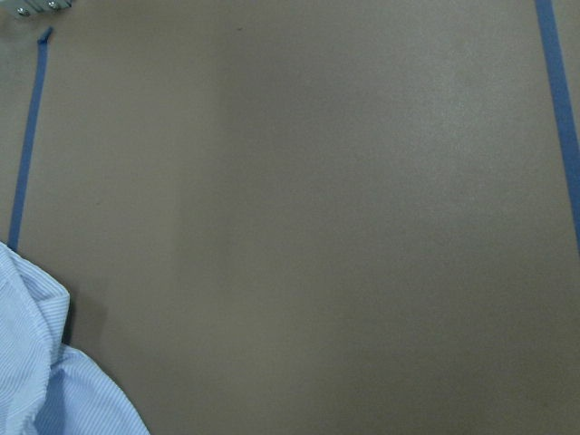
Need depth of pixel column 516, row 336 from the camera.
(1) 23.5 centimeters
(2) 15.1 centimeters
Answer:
(1) 23.5 centimeters
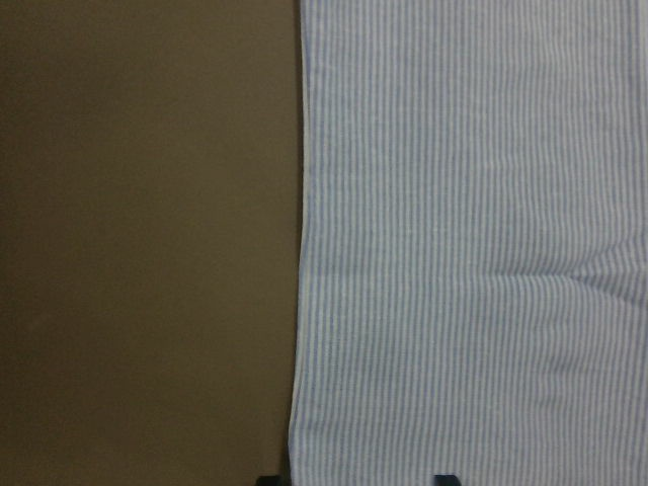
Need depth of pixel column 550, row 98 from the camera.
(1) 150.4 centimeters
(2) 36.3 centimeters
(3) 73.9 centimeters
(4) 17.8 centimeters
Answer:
(4) 17.8 centimeters
